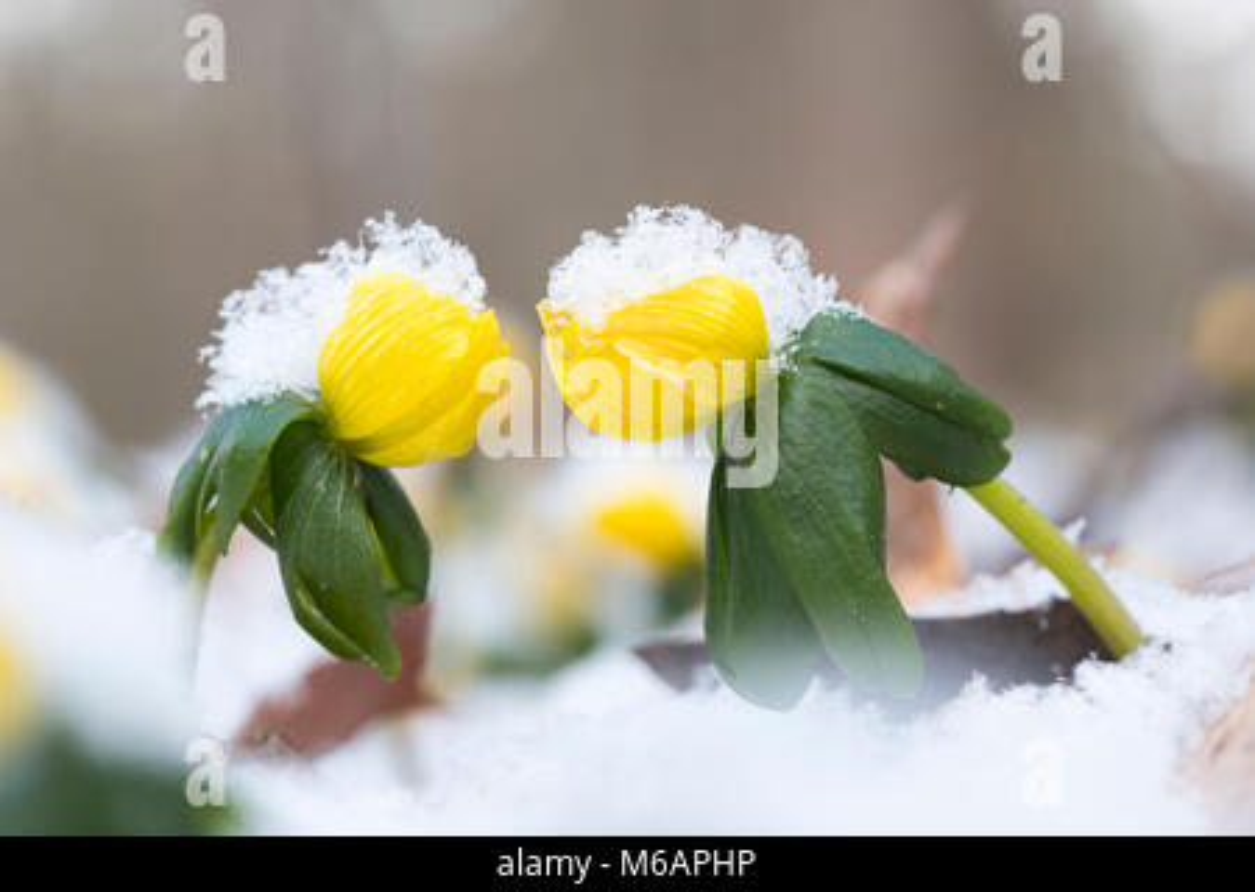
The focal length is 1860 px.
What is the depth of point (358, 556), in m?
0.155
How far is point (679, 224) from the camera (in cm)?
15.8
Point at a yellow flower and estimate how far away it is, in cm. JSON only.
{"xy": [659, 358], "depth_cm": 14.7}
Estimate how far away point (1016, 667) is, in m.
0.176
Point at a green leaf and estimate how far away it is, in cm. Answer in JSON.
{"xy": [835, 536], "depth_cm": 14.6}
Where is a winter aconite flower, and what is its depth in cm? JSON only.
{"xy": [812, 441], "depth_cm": 14.8}
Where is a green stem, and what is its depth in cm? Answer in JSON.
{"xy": [1063, 564], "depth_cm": 17.2}
